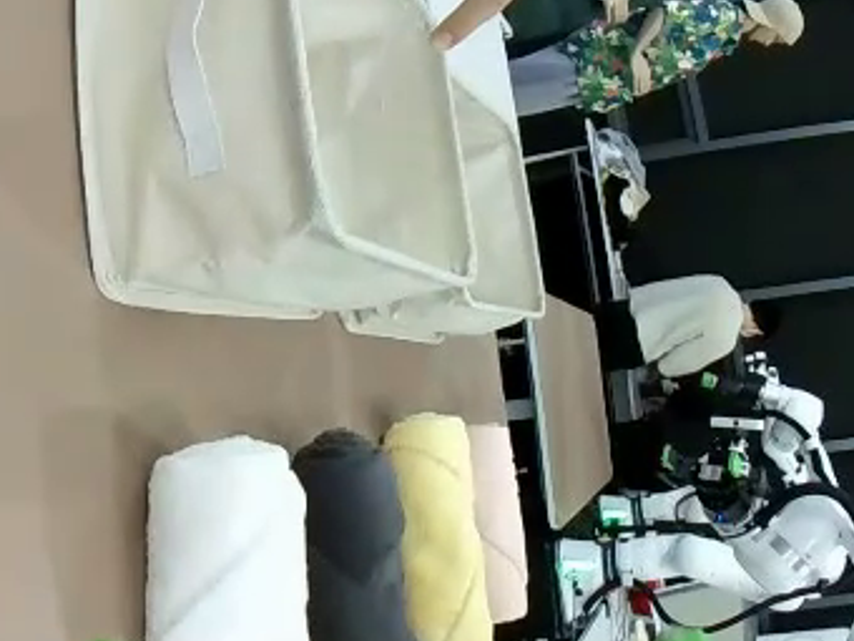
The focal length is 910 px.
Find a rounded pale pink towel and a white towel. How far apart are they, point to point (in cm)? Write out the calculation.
Rounded pale pink towel: pixel (506, 531), depth ≈ 94.0 cm
White towel: pixel (227, 569), depth ≈ 43.4 cm
Offset in the image plane ≈ 20.9 cm
Depth offset = 94.0 - 43.4 = 50.6 cm
Distance = sqrt(offset in the image plane^2 + depth offset^2) = sqrt(20.9^2 + 50.6^2) = 54.7 cm
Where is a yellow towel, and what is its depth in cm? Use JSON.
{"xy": [428, 443], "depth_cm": 78.3}
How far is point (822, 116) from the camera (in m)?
3.77
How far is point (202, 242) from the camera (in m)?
0.45
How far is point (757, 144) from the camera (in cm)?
390.7
